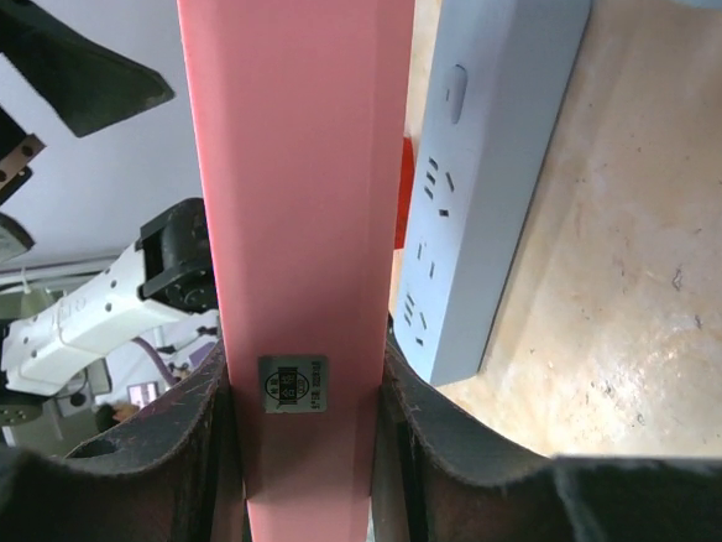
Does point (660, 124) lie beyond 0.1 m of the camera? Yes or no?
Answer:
yes
